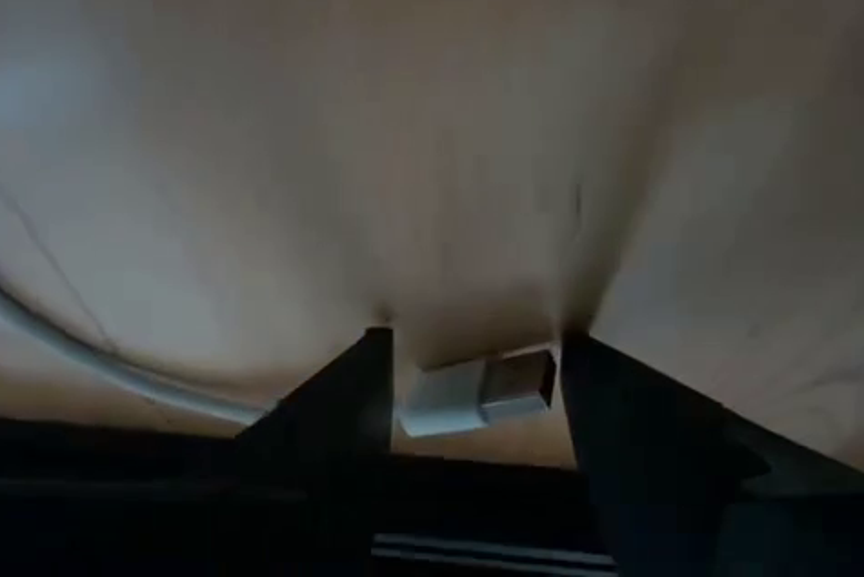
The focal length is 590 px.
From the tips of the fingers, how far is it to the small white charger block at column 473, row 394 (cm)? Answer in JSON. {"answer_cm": 0.7}
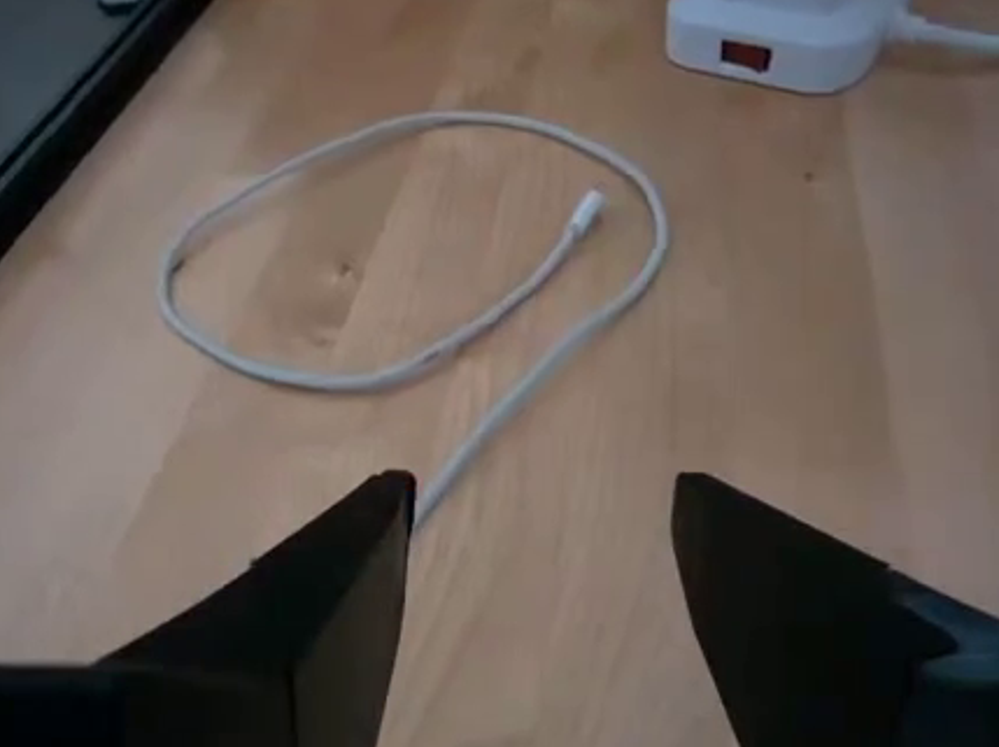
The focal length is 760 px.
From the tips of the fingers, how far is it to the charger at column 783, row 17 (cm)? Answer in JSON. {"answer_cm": 27.3}
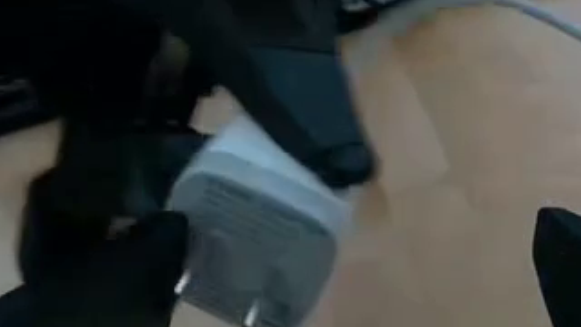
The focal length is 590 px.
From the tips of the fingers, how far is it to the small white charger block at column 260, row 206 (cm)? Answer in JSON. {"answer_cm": 1.9}
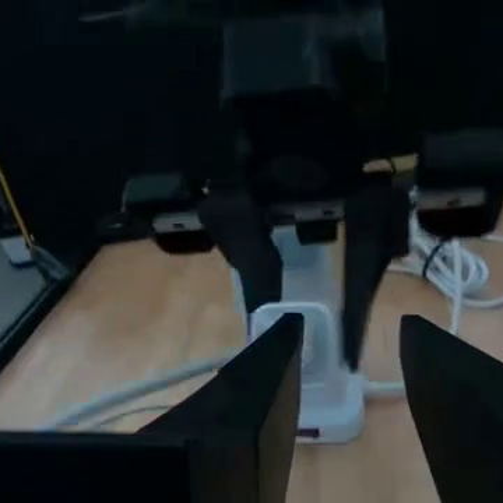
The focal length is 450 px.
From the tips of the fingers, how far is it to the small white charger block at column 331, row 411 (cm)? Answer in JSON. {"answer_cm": 24.5}
